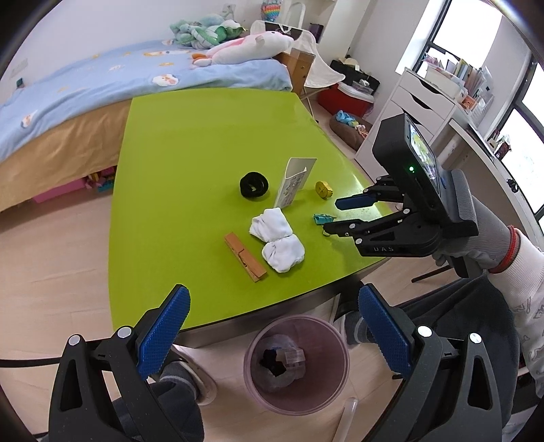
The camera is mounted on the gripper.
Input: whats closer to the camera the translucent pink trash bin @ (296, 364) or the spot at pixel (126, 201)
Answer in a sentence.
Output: Out of the translucent pink trash bin @ (296, 364) and the spot at pixel (126, 201), closest to the camera is the spot at pixel (126, 201).
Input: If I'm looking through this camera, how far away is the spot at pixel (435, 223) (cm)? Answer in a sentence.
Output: The spot at pixel (435, 223) lies at roughly 13.5 centimeters from the camera.
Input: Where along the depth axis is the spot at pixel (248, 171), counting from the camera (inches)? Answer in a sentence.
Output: In this image, the depth of the spot at pixel (248, 171) is roughly 12.4 inches.
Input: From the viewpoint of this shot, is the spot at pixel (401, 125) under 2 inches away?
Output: no
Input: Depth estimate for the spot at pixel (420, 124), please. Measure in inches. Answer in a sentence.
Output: The spot at pixel (420, 124) has a depth from the camera of 28.8 inches.
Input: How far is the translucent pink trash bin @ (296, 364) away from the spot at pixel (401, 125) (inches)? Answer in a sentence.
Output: The vector from the translucent pink trash bin @ (296, 364) to the spot at pixel (401, 125) has a length of 21.5 inches.
